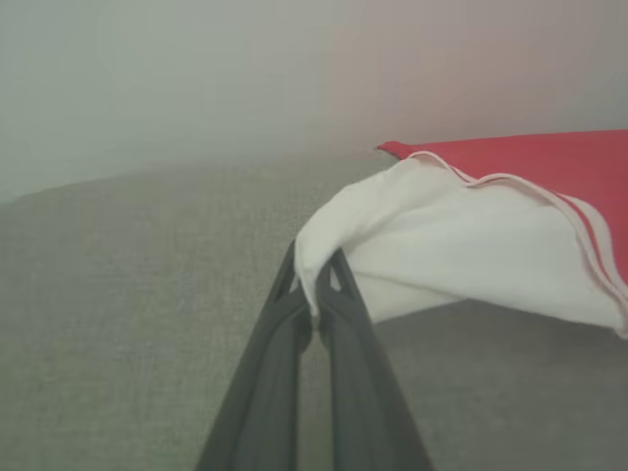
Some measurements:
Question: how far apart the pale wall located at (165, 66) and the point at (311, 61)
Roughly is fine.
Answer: 0.17 m.

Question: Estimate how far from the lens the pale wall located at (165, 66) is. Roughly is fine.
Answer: 0.40 m.

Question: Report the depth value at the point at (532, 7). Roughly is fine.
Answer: 0.35 m.

